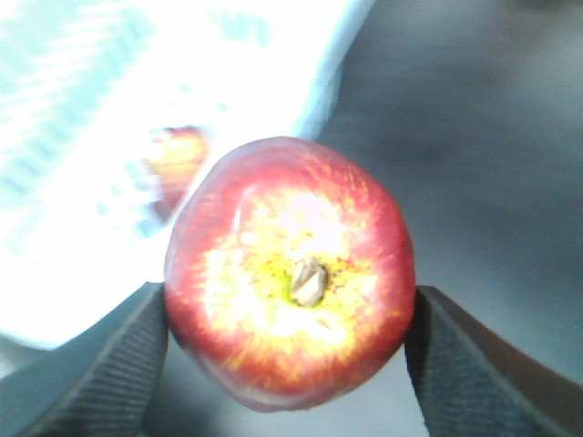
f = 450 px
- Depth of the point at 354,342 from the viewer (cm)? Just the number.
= 10.6
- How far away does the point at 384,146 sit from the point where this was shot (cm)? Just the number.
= 38.1
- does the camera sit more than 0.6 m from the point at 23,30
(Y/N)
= N
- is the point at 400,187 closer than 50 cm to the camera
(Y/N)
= Y
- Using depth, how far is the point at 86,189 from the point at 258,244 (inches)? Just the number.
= 11.8
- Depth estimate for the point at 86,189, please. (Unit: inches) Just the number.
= 14.3
